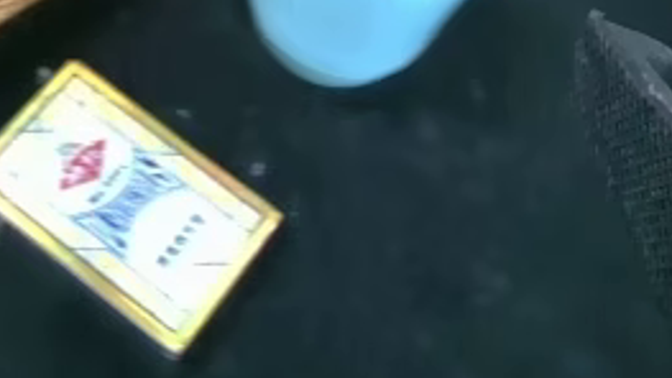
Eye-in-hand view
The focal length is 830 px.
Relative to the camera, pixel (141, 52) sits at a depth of 32 cm.
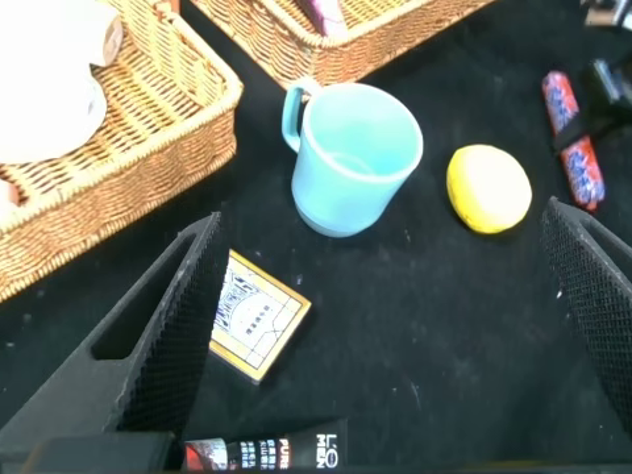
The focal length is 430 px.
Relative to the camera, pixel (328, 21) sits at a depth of 40 cm.
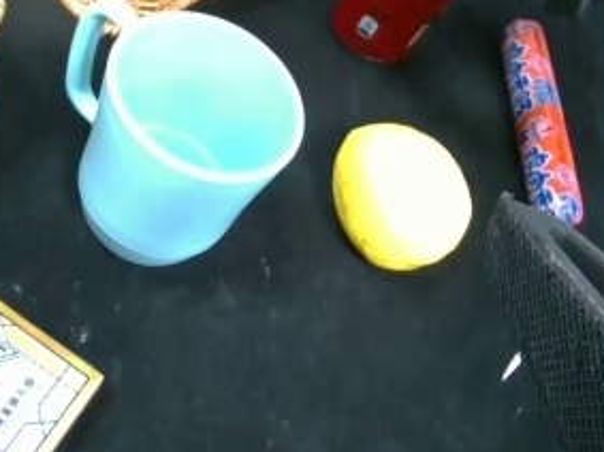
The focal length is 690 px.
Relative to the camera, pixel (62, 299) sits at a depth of 29 cm.
